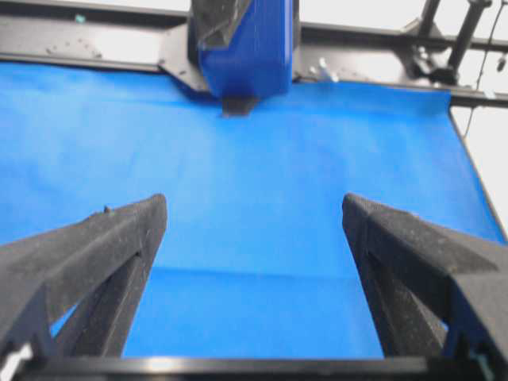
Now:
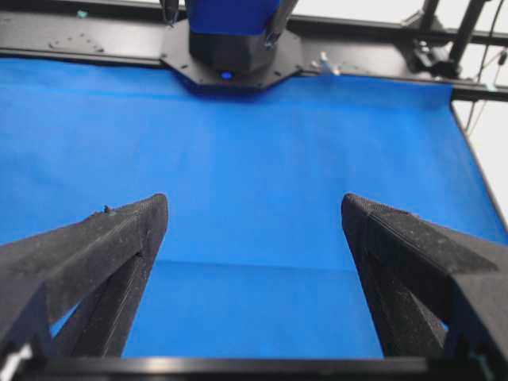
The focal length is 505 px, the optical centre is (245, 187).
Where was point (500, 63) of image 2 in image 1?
[499, 70]
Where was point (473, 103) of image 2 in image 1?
[472, 110]
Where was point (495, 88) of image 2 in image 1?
[495, 95]
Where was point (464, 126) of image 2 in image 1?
[463, 133]
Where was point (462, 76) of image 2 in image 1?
[461, 83]
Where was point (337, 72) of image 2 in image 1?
[336, 79]
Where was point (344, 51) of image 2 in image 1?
[342, 57]
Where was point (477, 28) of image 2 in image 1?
[476, 34]
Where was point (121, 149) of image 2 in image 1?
[119, 155]
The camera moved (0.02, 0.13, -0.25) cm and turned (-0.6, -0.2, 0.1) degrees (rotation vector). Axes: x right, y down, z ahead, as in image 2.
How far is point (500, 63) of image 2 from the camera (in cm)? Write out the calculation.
Same point in image 1: (499, 70)
Lens distortion: small
With the camera's turn undone = (499, 70) rotated by (0.6, 0.2, -0.1) degrees = (502, 64)
Parallax in x = 502 - 500 = 2 px, too small to triangulate
Depth by eye ≈ 79.2 cm
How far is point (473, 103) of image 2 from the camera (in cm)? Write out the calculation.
Same point in image 1: (472, 110)
Lens distortion: small
With the camera's turn undone = (472, 110) rotated by (0.6, 0.2, -0.1) degrees = (474, 104)
Parallax in x = 474 - 473 = 1 px, too small to triangulate
Depth by eye ≈ 71.1 cm
